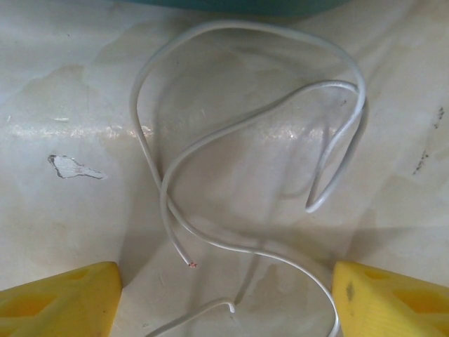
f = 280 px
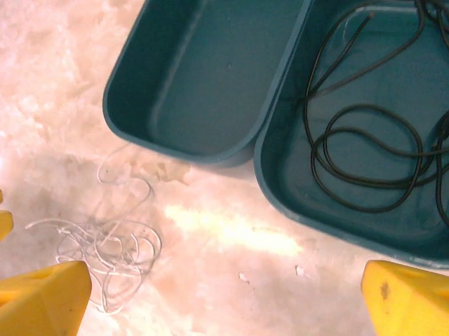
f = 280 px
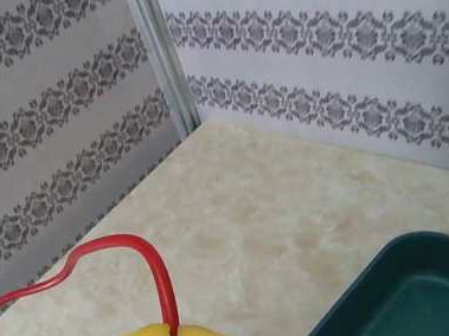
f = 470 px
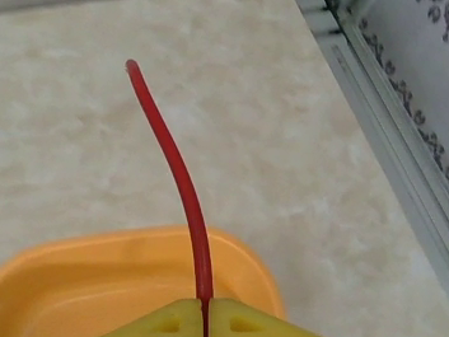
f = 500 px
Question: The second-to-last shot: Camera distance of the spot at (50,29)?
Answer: 71.9 cm

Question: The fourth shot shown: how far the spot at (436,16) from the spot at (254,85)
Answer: 17.0 cm

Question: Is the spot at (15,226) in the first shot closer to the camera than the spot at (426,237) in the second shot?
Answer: yes

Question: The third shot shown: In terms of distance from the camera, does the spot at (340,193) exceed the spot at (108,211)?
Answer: no

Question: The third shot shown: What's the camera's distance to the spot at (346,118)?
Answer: 76.2 cm

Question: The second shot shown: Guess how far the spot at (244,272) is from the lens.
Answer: 25.1 cm

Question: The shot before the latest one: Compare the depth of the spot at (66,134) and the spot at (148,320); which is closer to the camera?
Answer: the spot at (148,320)

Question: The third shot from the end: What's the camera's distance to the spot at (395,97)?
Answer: 24.5 cm

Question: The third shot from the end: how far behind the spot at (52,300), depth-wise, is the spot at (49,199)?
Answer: 26.4 cm

